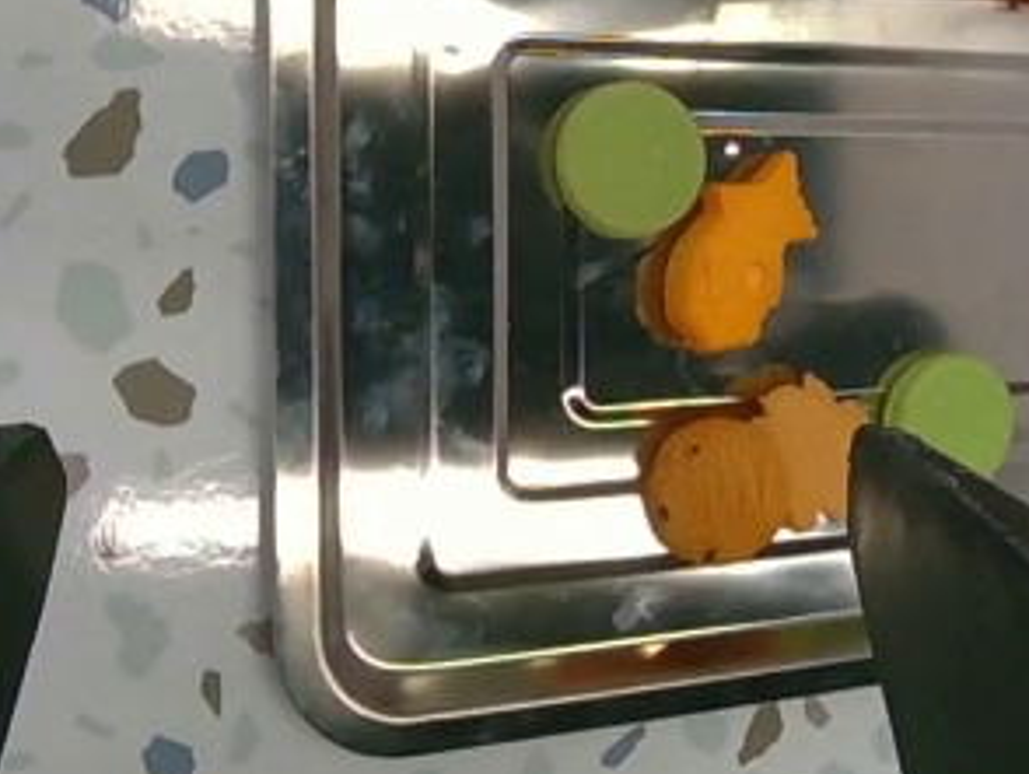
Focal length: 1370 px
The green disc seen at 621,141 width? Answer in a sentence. The real width of the green disc seen at 621,141 is roughly 45 millimetres.
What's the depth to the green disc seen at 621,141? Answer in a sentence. Seen from the camera, the green disc seen at 621,141 lies at a depth of 387 millimetres.
